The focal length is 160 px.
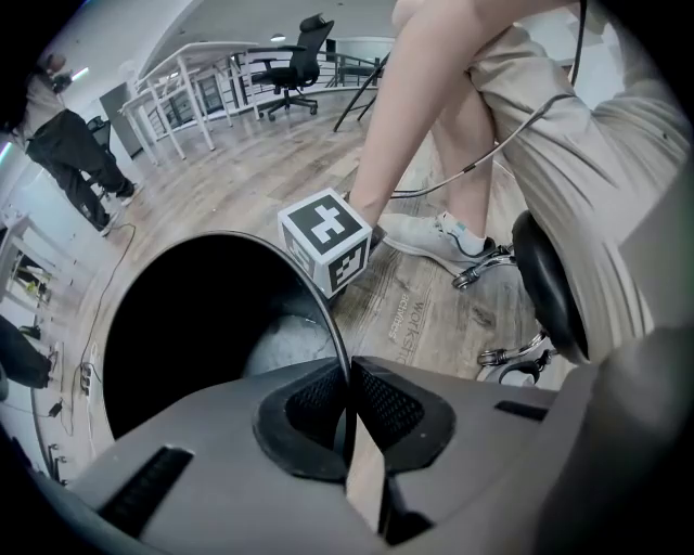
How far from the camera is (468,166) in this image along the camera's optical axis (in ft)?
0.718

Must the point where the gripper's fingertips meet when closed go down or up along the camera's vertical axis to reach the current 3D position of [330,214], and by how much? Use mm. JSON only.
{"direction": "up", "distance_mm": 112}

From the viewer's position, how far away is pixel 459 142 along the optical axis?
0.665 ft

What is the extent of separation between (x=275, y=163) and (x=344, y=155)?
320mm

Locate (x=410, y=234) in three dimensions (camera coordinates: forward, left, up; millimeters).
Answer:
(385, -153, 105)

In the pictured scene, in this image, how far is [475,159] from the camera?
0.209 m

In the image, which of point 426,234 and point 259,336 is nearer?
point 259,336

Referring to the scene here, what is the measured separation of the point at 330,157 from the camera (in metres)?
0.649

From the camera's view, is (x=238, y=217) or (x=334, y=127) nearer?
(x=238, y=217)

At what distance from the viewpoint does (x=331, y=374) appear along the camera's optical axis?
80 mm

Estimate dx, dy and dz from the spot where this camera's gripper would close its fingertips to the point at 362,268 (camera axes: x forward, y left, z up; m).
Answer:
(0.090, -0.009, 0.064)

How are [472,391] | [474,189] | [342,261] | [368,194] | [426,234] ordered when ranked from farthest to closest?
[426,234], [474,189], [368,194], [342,261], [472,391]

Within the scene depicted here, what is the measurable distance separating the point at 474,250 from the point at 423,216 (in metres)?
0.222

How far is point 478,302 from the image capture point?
1.161 ft

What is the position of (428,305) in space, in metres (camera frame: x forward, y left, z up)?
(0.350, -0.184, -0.065)

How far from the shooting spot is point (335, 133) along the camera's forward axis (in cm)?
81.7

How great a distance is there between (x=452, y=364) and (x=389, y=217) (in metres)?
0.388

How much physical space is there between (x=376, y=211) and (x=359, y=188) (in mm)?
37

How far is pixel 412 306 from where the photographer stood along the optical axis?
348 millimetres

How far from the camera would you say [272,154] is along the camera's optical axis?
2.245 feet

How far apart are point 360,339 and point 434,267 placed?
264mm

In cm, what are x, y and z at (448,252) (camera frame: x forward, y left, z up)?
(34.6, -23.3, 5.8)

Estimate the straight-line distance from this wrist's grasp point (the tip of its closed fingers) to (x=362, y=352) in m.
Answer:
0.214

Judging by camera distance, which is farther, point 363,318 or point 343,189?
point 343,189

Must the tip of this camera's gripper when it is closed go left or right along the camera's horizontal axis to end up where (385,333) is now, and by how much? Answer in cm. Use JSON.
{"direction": "right", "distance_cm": 6.7}

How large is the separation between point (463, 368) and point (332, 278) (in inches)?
13.83

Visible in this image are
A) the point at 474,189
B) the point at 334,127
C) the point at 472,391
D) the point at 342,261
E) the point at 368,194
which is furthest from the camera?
the point at 334,127
